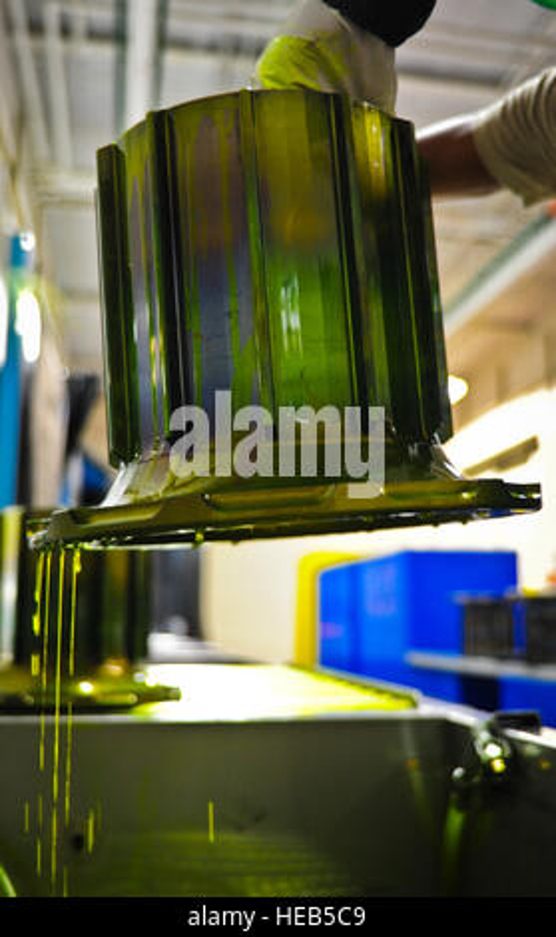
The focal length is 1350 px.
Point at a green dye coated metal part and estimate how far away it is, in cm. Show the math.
Position in the image: (272, 317)
Opposite edges: (244, 90), (295, 533)
Size in the image = √((295 - 244)² + (533 - 90)²) = 446 px
True size ≈ 34.0 cm
Distance = focal length × true size / size in the image = 1350 × 34.0 / 446 = 102.9 cm
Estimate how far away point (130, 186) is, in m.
1.071
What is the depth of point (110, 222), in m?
1.086
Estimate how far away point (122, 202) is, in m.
1.079
